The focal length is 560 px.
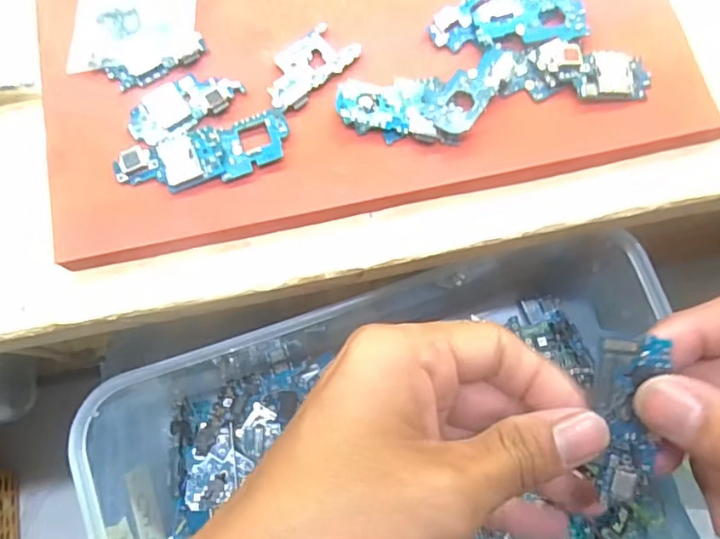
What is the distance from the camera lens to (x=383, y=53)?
21.3 cm

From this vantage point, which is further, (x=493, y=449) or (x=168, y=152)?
(x=168, y=152)

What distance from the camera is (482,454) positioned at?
6.41 inches

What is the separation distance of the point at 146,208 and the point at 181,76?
0.174 feet

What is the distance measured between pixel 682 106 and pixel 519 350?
0.11 m

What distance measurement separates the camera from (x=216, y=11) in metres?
0.22

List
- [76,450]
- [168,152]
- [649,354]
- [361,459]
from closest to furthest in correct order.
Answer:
[361,459], [649,354], [168,152], [76,450]

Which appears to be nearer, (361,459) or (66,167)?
(361,459)

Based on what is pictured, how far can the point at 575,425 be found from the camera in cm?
17.5

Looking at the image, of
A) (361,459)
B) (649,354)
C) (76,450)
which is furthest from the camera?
(76,450)

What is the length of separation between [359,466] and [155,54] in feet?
0.55

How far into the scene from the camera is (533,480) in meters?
0.17

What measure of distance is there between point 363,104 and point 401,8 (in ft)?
0.16

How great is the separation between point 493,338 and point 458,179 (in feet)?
0.19

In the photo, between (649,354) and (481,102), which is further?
(481,102)

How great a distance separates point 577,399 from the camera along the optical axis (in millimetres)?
188

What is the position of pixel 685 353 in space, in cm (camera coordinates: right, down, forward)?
(10.4, 2.7, 17.7)

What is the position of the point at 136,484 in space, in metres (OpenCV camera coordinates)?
(-0.102, 0.098, 0.254)

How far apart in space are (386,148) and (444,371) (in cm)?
8.4

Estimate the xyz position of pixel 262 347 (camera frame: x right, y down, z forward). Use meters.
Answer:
(-0.052, 0.041, 0.296)

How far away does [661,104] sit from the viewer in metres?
0.21

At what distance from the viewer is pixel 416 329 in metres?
0.18

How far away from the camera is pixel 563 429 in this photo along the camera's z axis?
0.17 m
